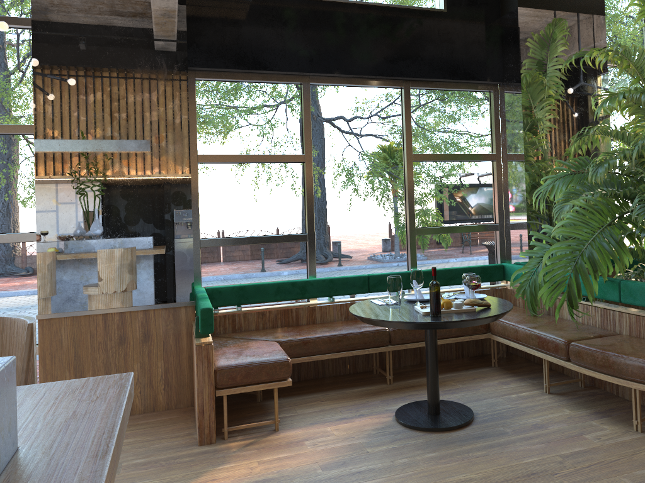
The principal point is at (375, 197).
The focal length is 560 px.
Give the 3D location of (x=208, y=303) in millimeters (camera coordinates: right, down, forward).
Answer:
(-1094, 700, 3668)

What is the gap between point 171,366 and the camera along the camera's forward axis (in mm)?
4132

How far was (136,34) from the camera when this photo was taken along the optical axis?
413 centimetres

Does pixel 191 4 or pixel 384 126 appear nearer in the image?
pixel 191 4

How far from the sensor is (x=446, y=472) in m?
2.98

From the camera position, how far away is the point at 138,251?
408 cm

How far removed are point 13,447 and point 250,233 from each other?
3.93 meters

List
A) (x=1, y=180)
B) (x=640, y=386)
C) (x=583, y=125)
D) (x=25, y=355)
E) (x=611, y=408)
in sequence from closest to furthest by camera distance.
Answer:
(x=25, y=355) → (x=640, y=386) → (x=611, y=408) → (x=1, y=180) → (x=583, y=125)

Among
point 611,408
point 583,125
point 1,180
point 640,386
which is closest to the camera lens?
point 640,386

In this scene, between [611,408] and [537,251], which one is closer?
[611,408]

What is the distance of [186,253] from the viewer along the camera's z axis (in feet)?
13.8

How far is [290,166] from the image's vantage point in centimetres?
493

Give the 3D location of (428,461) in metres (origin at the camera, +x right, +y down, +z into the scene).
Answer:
(0.30, 1.48, 3.11)

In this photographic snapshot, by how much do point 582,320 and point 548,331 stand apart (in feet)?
1.47

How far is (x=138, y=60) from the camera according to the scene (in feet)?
13.5

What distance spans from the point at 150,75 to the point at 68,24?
25.0 inches

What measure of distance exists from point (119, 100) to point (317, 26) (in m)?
1.78

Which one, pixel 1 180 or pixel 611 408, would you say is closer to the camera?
pixel 611 408

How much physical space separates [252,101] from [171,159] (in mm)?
972

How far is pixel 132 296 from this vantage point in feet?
13.3

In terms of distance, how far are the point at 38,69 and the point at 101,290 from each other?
5.29ft

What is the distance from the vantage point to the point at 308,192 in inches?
193

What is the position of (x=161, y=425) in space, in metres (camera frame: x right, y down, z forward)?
(-1.46, 1.56, 3.81)
